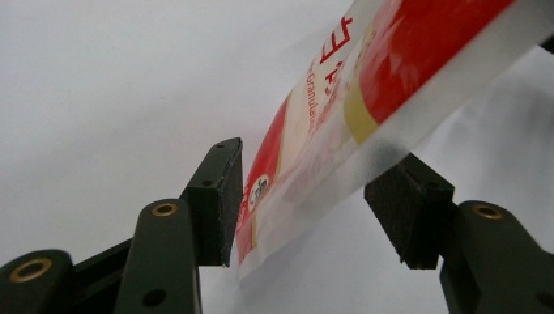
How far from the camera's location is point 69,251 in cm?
14.8

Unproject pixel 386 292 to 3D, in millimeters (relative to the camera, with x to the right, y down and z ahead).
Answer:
(70, 86, 178)

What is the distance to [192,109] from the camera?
219 mm

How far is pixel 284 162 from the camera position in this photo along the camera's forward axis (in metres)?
0.127

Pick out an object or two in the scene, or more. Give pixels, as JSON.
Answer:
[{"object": "red-and-white pouch", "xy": [365, 98]}]

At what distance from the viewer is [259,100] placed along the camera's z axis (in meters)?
0.243

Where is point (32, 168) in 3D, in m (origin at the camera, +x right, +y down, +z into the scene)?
(-0.145, 0.007, 0.166)

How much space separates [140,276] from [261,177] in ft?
0.342

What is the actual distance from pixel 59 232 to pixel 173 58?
15.8 centimetres

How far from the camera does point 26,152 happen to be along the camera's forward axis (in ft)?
0.560

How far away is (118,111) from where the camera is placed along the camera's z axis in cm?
20.1

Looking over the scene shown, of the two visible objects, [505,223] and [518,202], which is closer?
[505,223]

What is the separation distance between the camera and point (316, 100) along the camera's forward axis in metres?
0.113

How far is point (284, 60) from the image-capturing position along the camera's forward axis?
0.920 feet

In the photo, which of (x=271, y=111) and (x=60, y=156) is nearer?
(x=60, y=156)

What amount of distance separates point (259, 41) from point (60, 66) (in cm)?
17.2

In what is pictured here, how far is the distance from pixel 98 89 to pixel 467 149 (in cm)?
32.7

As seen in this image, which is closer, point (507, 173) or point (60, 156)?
point (60, 156)
